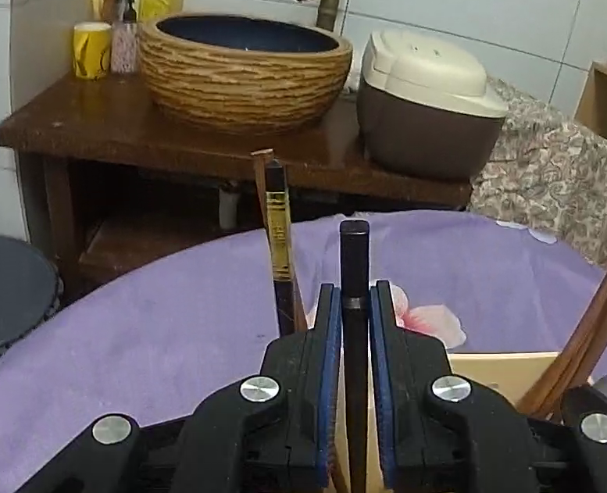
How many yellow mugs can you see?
One.

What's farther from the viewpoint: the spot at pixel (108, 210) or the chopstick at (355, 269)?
spot at pixel (108, 210)

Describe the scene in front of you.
Your gripper has a dark stick between its fingers, above a light-coloured container on a table with a purple cloth, and other sticks stand nearby. Behind it is a dark brown wooden counter with a large textured brown basin, a yellow mug, and a cream and brown appliance that looks like a rice cooker. The wall is tiled in white, and a patterned cloth is on the right.

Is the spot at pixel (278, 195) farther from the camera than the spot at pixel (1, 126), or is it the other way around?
spot at pixel (1, 126)

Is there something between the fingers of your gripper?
Yes, a dark stick.

